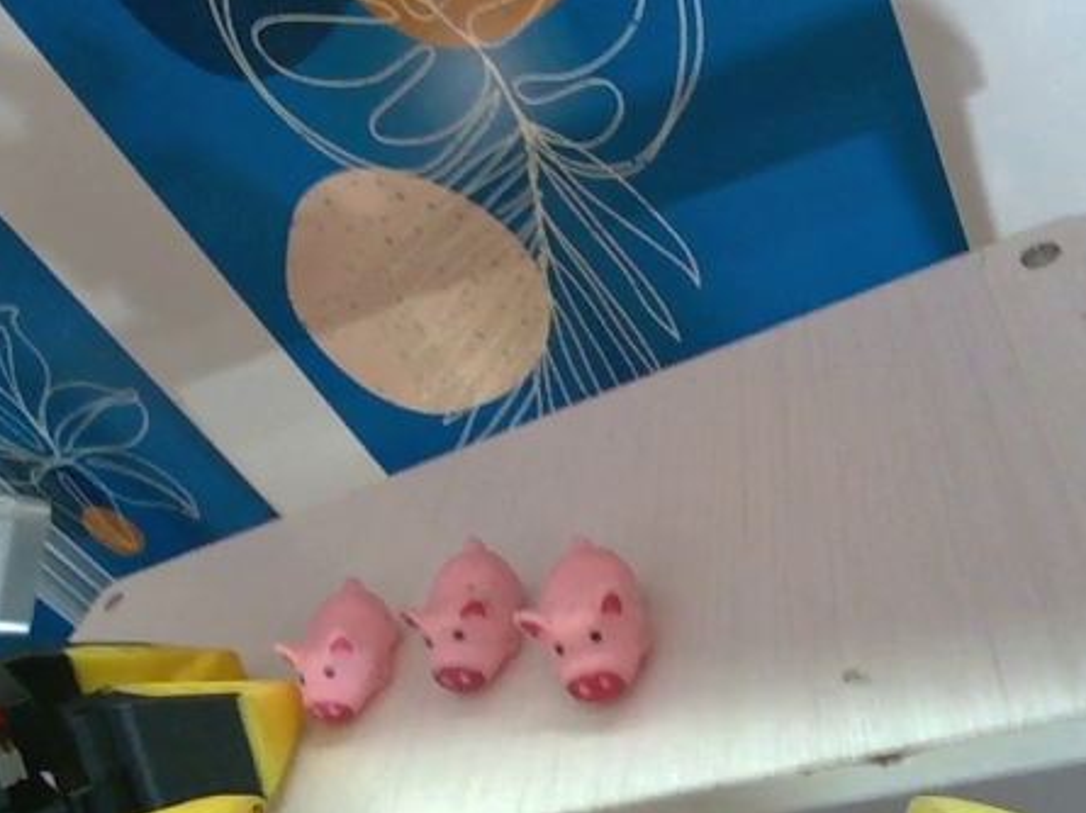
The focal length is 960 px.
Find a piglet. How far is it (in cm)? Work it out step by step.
Pixel: (344, 660)
Opposite edges: (302, 695), (390, 611)
Size in the image = √((390 − 302)² + (695 − 611)²) = 122 px
Actual size ≈ 4.0 cm
Distance from the camera = focal length × actual size ÷ size in the image = 960 × 4.0 ÷ 122 = 31.5 cm
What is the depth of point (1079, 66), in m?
0.397
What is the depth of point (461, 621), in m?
0.290
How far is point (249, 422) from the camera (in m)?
0.697
